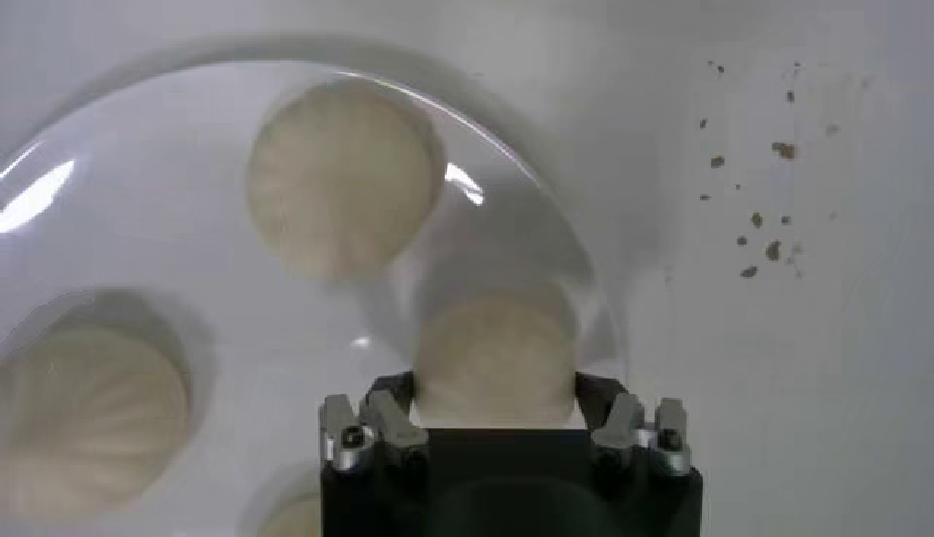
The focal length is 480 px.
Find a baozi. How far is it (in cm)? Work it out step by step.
Location: (496, 358)
Edge pixels: (416, 355), (575, 355)
Apparent size = 575 - 416 = 159 px
Physical size: about 7.7 cm
Depth = focal length * physical size / apparent size = 480 * 7.7 / 159 = 23.2 cm
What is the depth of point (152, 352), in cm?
21.2
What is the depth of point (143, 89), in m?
0.20
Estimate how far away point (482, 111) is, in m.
0.25
